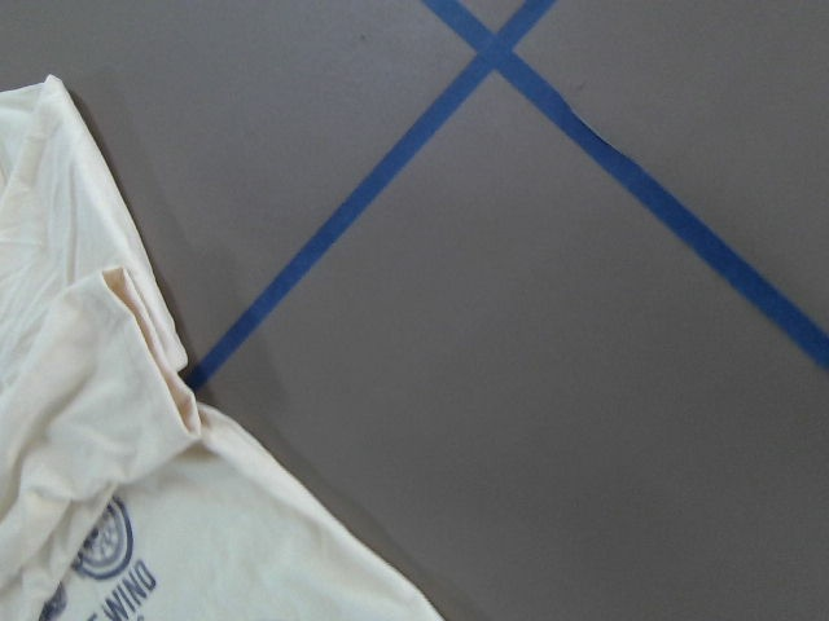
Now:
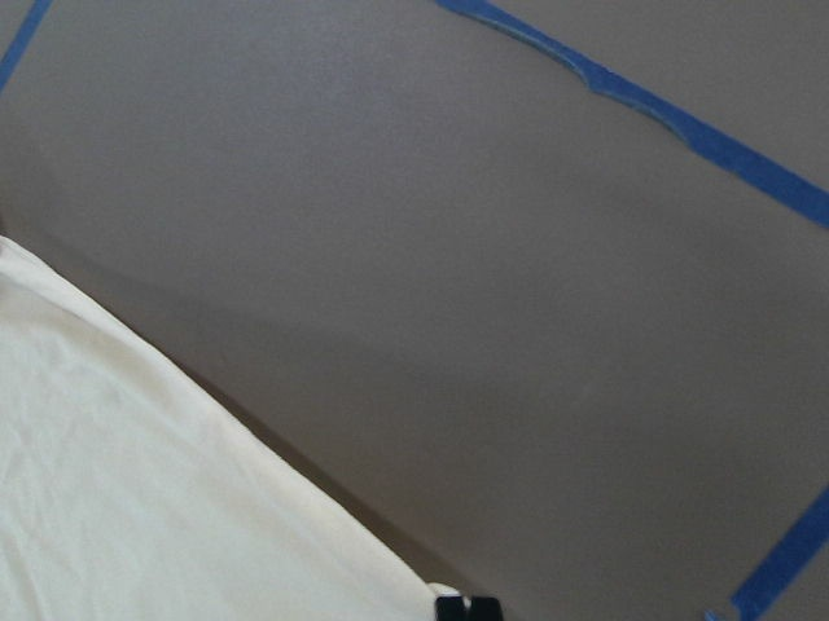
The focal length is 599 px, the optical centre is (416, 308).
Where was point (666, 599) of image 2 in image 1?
out of view
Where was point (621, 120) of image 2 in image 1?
out of view
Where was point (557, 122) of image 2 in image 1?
out of view
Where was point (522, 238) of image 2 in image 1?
out of view
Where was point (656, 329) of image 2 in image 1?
out of view
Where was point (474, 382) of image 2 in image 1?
out of view
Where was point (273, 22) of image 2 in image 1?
[625, 333]
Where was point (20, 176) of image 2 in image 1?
[291, 398]
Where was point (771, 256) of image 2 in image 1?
out of view
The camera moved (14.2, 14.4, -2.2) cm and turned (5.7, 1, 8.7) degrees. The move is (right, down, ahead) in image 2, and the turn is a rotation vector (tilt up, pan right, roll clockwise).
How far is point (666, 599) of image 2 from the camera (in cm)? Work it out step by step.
In image 1: out of view, so can't triangulate
Depth ≈ 19.9 cm
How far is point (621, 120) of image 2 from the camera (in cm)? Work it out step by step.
In image 1: out of view, so can't triangulate
Depth ≈ 21.2 cm
